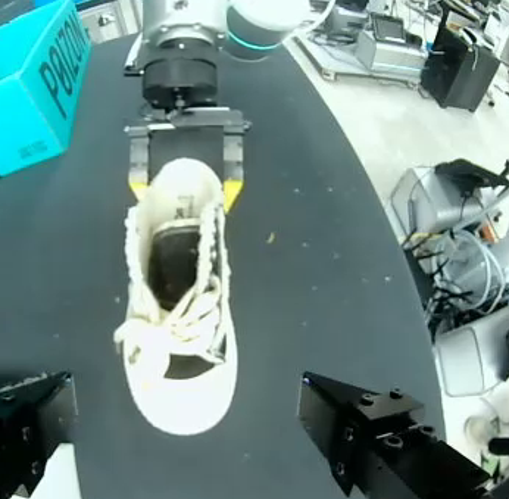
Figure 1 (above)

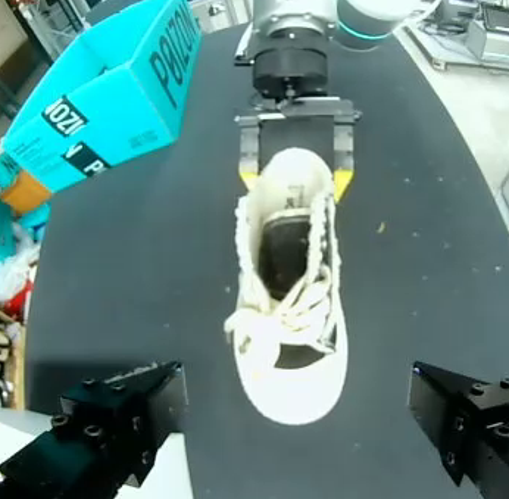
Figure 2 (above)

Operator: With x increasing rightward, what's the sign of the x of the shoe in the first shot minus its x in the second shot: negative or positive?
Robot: negative
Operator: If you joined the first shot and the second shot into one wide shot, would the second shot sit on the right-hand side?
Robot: no
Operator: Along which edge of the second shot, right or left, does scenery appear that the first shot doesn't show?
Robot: left
